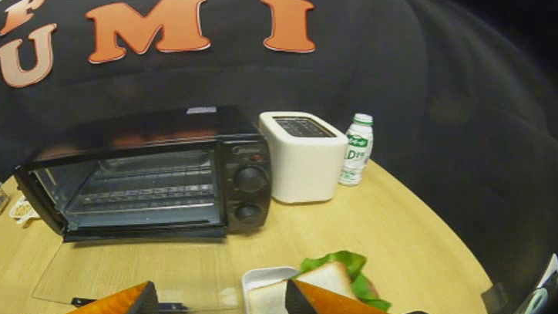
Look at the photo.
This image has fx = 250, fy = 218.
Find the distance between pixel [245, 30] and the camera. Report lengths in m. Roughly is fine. 0.64
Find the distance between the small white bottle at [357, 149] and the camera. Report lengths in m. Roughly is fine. 0.52
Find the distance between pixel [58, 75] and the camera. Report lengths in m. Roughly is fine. 0.52
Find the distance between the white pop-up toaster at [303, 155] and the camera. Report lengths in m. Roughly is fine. 0.42
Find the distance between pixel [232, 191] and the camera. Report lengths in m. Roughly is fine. 0.32
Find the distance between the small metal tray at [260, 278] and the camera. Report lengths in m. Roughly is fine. 0.27
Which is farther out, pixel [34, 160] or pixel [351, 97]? pixel [351, 97]
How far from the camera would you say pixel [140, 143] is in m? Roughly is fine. 0.28
